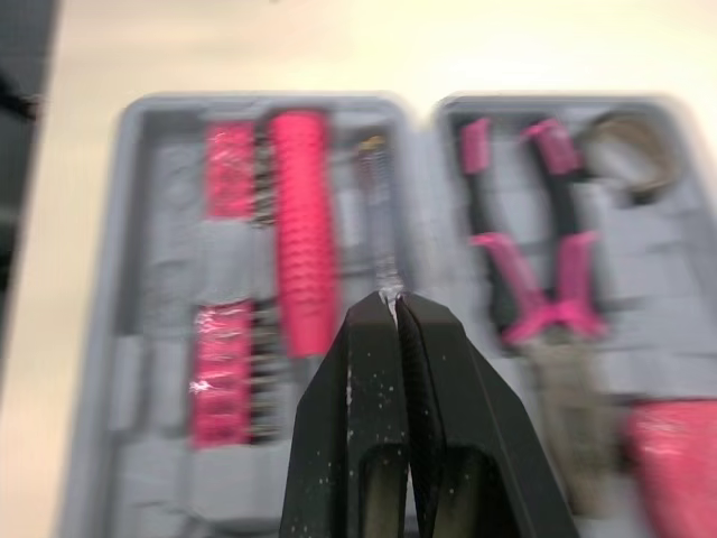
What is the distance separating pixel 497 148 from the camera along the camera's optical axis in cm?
20.0

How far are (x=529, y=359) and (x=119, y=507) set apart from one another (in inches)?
5.51

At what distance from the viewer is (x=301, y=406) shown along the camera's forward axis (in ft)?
0.214

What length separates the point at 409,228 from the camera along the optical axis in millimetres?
164

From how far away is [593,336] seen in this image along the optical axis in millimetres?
158

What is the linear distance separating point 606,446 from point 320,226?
0.407 ft

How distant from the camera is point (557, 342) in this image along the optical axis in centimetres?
15.6

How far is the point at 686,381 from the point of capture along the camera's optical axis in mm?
153

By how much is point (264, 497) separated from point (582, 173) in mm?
175

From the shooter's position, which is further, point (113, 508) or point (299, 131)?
point (299, 131)

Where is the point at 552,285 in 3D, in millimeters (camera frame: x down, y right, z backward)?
(5, 76, -171)

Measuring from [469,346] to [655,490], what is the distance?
0.120 metres

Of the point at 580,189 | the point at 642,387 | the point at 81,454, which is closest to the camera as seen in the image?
the point at 81,454

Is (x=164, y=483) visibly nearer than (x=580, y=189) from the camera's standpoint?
Yes

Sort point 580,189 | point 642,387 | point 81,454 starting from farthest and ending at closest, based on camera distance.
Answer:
1. point 580,189
2. point 642,387
3. point 81,454

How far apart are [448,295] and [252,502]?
3.58 inches

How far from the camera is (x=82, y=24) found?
0.215m

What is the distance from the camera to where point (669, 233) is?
0.616 ft

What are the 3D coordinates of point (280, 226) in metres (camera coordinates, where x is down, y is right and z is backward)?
(-0.017, -0.029, -0.163)

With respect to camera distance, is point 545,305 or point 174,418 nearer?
point 174,418

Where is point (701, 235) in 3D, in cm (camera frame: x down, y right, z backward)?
(-1.5, 14.4, -18.2)

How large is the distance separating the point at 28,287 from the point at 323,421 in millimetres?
161

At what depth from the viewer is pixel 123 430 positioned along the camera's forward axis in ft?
0.439
